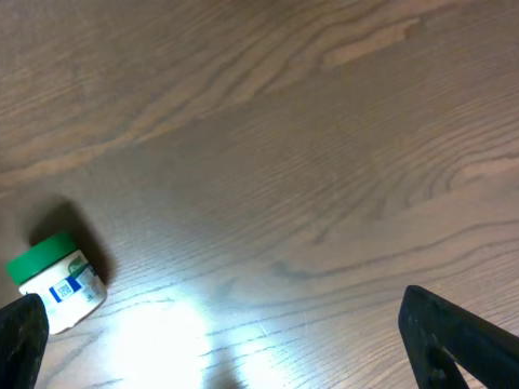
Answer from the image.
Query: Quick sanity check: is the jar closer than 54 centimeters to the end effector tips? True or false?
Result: true
